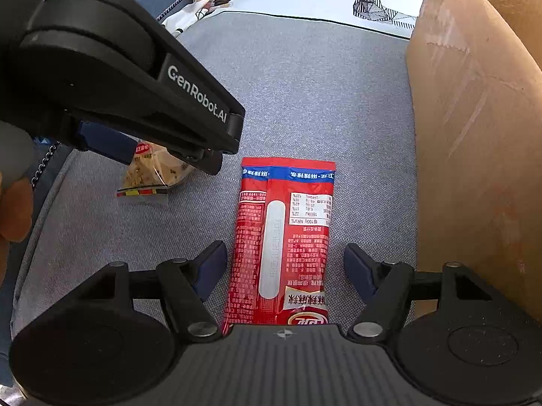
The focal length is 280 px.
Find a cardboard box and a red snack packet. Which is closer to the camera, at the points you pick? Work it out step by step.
Cardboard box: at (488, 156), depth ≈ 9.8 cm
Red snack packet: at (285, 238), depth ≈ 16.4 cm
Compare the depths: 9.8 < 16.4
Closer to the camera: cardboard box
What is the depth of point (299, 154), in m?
0.206
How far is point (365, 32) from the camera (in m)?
0.297
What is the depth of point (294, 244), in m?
0.163
